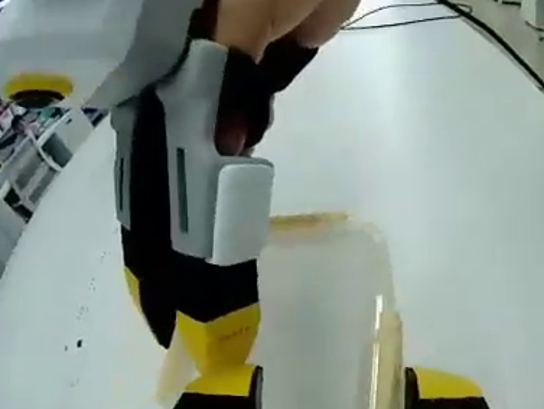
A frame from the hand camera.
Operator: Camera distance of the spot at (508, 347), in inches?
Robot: The camera is 5.1 inches from the spot at (508, 347).
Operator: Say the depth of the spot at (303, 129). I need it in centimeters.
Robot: 37.0 centimeters from the camera.
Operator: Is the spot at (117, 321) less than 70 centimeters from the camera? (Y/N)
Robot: Y
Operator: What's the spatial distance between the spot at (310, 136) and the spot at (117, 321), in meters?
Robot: Roughly 0.300 meters in a straight line.
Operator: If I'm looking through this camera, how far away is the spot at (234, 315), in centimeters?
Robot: The camera is 10.1 centimeters from the spot at (234, 315).
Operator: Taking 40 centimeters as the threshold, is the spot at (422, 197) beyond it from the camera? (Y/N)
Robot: N
